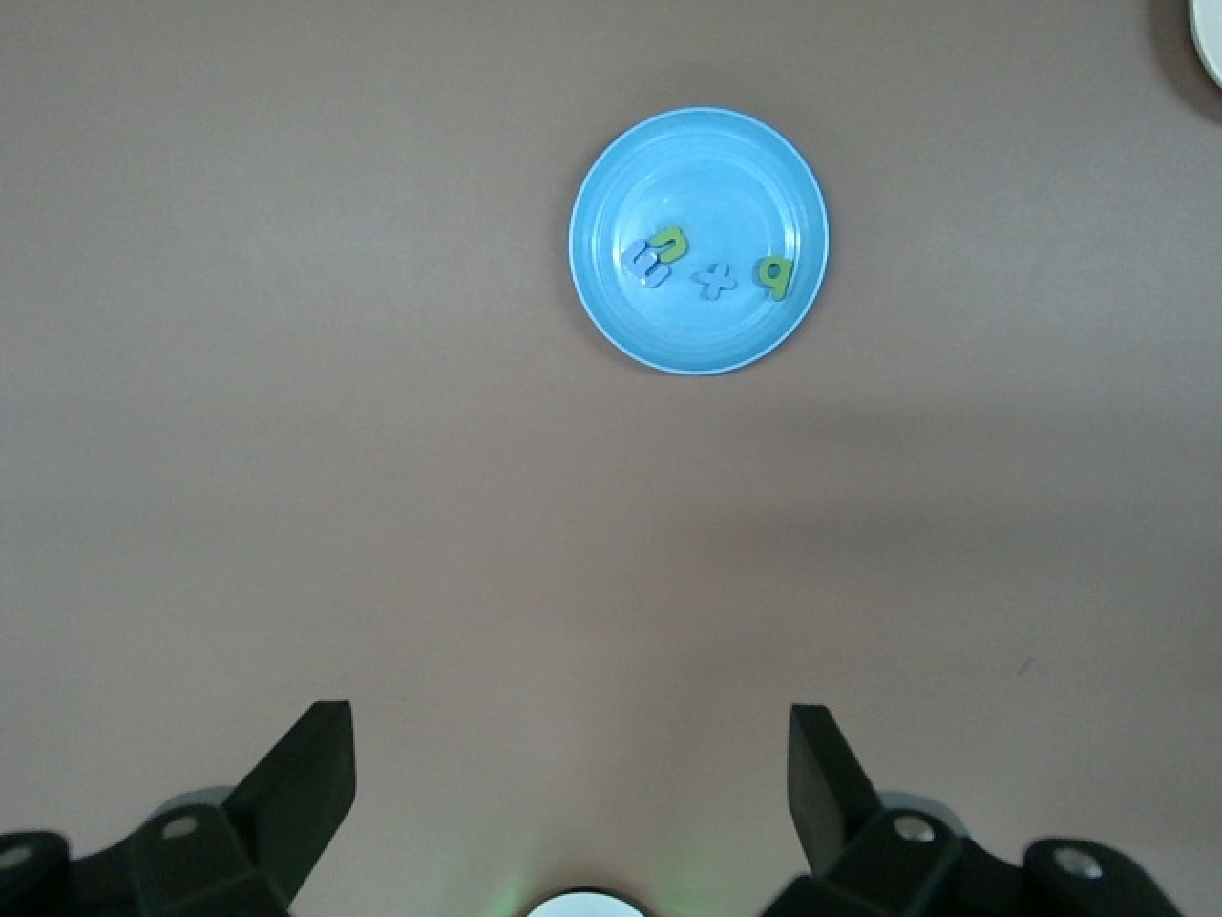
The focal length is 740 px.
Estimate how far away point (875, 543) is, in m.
0.636
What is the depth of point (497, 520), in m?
0.642
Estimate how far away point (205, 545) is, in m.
0.655
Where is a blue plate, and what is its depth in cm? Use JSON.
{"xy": [697, 241], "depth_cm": 58.6}
